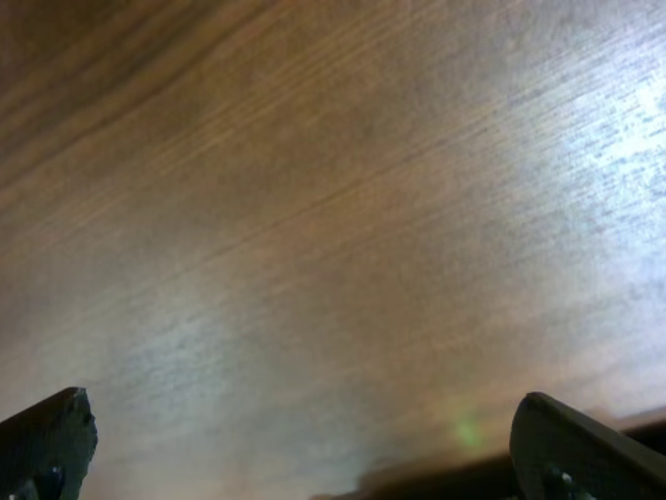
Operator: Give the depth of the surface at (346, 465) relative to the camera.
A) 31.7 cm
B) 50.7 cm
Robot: A
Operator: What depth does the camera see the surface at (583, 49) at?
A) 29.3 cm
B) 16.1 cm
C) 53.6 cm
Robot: B
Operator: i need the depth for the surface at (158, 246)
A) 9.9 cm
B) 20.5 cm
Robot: B
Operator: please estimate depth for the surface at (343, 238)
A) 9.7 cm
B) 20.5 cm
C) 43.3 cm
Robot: B
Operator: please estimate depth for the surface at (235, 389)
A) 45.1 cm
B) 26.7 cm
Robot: B
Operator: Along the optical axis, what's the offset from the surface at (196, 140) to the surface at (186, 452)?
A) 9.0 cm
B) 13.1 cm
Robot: B
